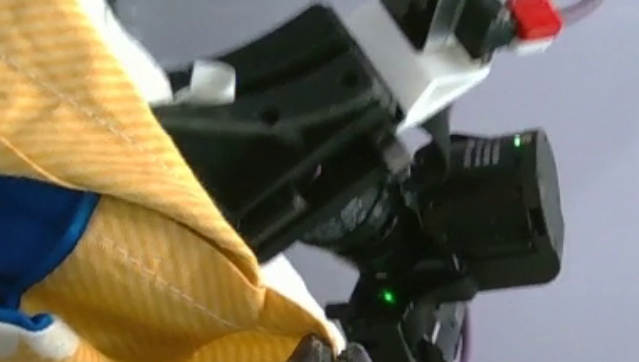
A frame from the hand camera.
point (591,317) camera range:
0.779m
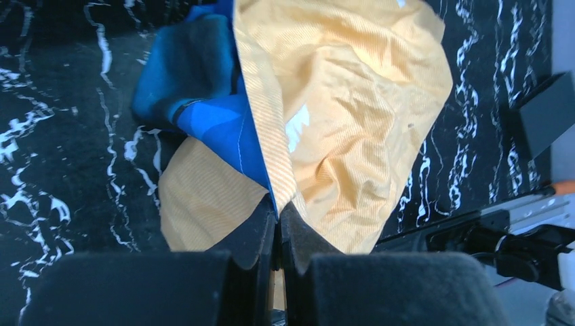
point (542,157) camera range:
0.577m
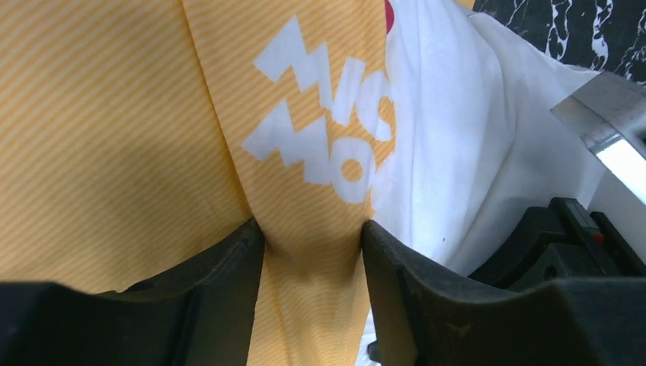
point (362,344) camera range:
0.177m
